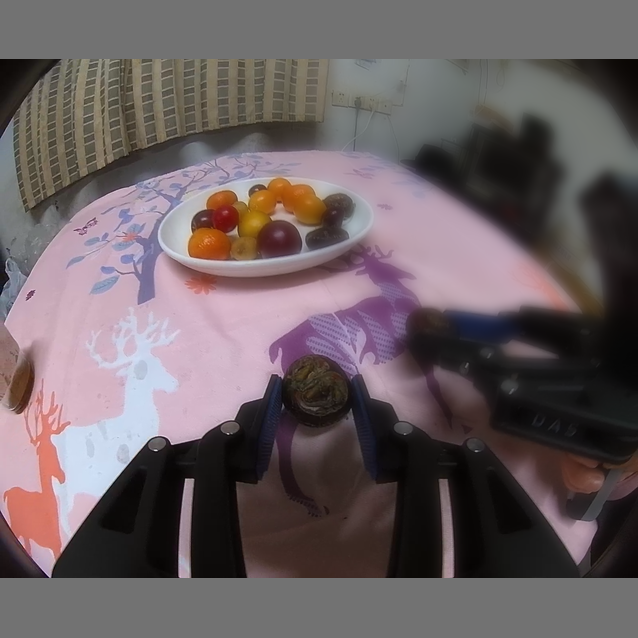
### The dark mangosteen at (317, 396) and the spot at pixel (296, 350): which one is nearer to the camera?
The dark mangosteen at (317, 396).

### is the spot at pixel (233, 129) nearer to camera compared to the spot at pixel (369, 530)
No.

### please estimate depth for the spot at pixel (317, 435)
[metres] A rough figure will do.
Approx. 0.14 m.

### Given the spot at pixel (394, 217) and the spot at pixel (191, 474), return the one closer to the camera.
The spot at pixel (191, 474).

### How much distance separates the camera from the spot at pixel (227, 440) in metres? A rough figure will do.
Approx. 0.07 m.

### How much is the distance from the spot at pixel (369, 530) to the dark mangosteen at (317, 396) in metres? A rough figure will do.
Approx. 0.09 m.

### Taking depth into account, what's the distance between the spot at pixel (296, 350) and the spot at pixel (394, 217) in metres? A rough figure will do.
Approx. 0.27 m.

